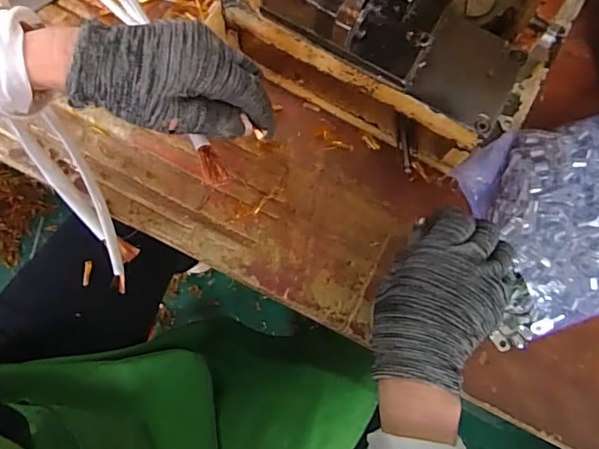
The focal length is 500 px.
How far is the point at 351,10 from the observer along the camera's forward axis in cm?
36.4

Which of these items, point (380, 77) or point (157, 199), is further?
point (157, 199)

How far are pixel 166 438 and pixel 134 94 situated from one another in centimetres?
38.8

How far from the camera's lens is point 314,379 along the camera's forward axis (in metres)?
0.586

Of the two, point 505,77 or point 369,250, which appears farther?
point 369,250

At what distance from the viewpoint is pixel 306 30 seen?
394 millimetres

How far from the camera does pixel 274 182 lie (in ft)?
1.497

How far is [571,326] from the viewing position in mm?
435

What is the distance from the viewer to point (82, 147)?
45.1 cm

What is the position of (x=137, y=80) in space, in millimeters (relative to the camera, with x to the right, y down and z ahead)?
(-99, -87, 297)

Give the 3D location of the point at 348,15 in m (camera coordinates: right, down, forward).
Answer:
(0.034, -0.152, 0.364)

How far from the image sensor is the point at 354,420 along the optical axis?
56.0 centimetres

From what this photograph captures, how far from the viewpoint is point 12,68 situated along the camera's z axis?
291 mm

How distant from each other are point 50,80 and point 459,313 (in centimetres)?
30.2

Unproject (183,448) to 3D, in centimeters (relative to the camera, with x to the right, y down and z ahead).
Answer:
(-12.6, 24.0, 52.3)

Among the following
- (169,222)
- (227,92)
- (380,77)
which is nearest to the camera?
(227,92)

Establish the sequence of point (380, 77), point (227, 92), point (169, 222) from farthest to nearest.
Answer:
point (169, 222), point (380, 77), point (227, 92)

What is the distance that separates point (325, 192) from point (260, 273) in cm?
9.6

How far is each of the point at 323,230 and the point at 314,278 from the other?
4.4cm

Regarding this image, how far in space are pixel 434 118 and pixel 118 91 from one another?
0.240 meters

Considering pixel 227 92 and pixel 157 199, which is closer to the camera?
pixel 227 92

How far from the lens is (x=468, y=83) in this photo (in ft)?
1.306

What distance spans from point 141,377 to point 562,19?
576mm
